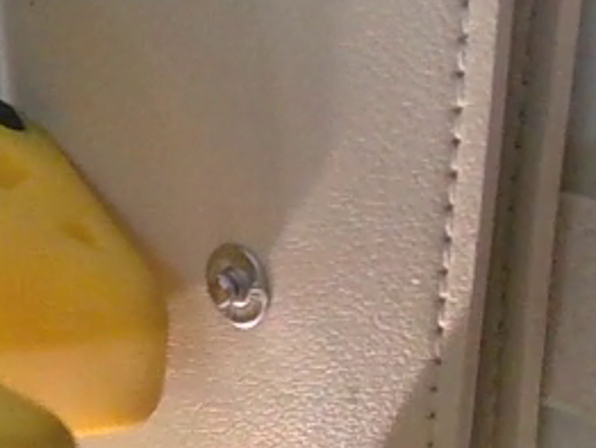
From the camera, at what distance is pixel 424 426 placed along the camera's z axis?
8.5cm

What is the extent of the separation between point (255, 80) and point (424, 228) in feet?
0.074

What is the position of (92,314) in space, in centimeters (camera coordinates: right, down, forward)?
(-2.1, 0.9, 9.3)

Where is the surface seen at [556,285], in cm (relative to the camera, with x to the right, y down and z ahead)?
(2.6, 0.6, 8.9)

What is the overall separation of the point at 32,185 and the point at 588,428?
6.5cm

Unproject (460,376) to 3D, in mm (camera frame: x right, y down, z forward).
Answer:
(15, 14, 82)

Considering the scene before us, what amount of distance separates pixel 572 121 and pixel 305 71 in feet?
0.085

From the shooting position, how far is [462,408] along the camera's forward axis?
0.274ft

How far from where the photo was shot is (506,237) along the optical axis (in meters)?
0.085

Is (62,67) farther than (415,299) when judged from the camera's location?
Yes

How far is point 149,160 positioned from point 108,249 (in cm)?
1.1

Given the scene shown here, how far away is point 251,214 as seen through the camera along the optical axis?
9.2cm

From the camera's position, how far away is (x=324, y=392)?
0.091 metres

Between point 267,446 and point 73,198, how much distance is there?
0.115 ft

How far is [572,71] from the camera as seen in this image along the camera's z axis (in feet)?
0.276

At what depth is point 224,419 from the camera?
99mm

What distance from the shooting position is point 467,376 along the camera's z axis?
0.271 feet

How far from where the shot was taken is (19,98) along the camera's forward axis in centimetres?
11.3

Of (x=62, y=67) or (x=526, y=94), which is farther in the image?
(x=62, y=67)
